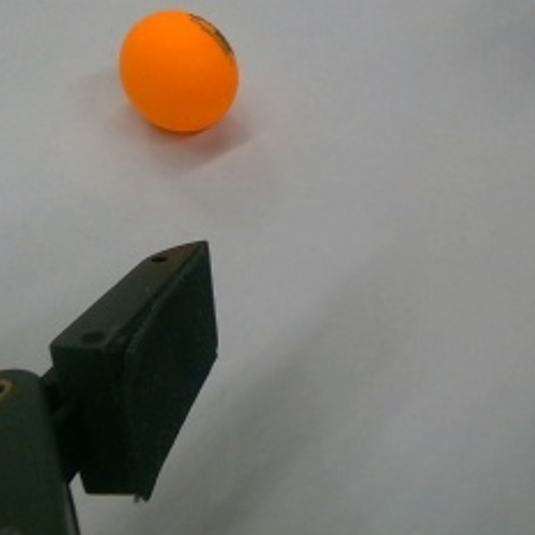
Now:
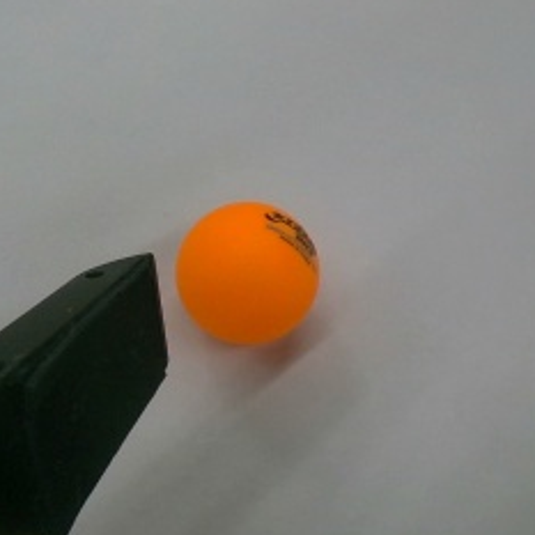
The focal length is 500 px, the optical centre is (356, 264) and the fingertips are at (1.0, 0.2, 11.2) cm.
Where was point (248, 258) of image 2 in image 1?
[179, 53]
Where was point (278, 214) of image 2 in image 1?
[203, 21]
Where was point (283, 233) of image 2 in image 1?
[205, 28]
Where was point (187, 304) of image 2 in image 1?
[132, 95]
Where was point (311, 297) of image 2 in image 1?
[232, 91]
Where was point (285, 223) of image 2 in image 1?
[206, 23]
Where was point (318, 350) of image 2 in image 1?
[242, 148]
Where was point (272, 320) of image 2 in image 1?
[201, 109]
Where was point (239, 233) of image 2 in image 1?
[171, 28]
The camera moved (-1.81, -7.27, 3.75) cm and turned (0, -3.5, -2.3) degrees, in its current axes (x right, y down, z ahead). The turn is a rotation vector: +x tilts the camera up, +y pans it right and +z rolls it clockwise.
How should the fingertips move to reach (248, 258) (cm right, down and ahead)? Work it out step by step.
Same point in image 1: (179, 53)
Lens distortion: small
Without the rotation = (179, 53) rotated by (0, 3.5, 2.3) degrees = (221, 51)
Parallax in y = 51 - 258 = -207 px
Pixels from centre = 51 - 264 = -213 px
Depth = (focal length × move down - pixels from centre × move ahead) / parallax = (500 × (-7.27) - (-213) × 3.75) / (-207) = (-3635 - (-798.75)) / (-207) = -2836.25 / (-207) = 13.7 cm
Right of the camera = (x - centre x) × depth / focal length = (248 - 356) × 13.7 / 500 = -3.0 cm
Down from the camera = (y - centre y) × depth / focal length = (258 - 264) × 13.7 / 500 = -0.2 cm
Offset = (right, down, depth) - fingertips = (-3.0, -0.2, 13.7) - (1.0, 0.2, 11.2) = (-4.0, -0.4, 2.5) cm
Between the fingers? no
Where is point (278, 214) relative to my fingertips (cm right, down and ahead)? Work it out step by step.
Same point in image 1: (203, 21)
Lens distortion: small
Without the rotation = (203, 21) rotated by (0, 3.5, 2.3) degrees = (245, 20)
Parallax in y = 20 - 214 = -194 px
Pixels from centre = 20 - 264 = -244 px
Depth = (focal length × move down - pixels from centre × move ahead) / parallax = (500 × (-7.27) - (-244) × 3.75) / (-194) = (-3635 - (-915)) / (-194) = -2720 / (-194) = 14.0 cm
Right of the camera = (x - centre x) × depth / focal length = (278 - 356) × 14.0 / 500 = -2.2 cm
Down from the camera = (y - centre y) × depth / focal length = (214 - 264) × 14.0 / 500 = -1.4 cm
Offset = (right, down, depth) - fingertips = (-2.2, -1.4, 14.0) - (1.0, 0.2, 11.2) = (-3.2, -1.6, 2.8) cm
Between the fingers? no
